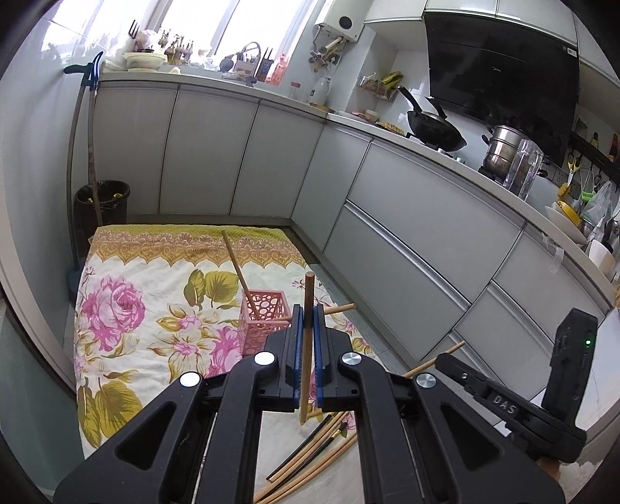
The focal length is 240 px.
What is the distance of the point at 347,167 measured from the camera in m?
1.097

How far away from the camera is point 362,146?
101.2cm

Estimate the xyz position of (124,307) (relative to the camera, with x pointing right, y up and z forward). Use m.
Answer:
(-0.358, -0.103, 0.350)

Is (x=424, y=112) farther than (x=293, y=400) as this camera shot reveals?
Yes

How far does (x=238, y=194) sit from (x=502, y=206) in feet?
3.964

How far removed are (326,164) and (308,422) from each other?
1.179 m

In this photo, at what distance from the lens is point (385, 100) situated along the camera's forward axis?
4.727ft

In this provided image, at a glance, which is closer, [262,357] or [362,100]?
[262,357]

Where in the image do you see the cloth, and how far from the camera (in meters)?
(128, 294), 0.375 meters

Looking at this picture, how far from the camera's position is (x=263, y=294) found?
41.2 centimetres

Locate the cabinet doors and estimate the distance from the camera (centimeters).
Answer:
(419, 209), 80.9 centimeters

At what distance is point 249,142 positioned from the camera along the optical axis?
42.53 inches

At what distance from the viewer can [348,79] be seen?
4.518 ft

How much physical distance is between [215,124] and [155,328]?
949 millimetres

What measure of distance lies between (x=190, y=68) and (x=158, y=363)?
1.651m

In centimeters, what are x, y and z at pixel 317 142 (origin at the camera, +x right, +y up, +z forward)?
(4.2, 63.7, 126.5)

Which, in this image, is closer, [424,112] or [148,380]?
[148,380]

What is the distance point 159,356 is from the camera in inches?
12.49

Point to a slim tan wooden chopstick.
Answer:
(307, 349)

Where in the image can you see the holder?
(263, 317)

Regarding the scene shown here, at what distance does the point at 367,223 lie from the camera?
1.017 m
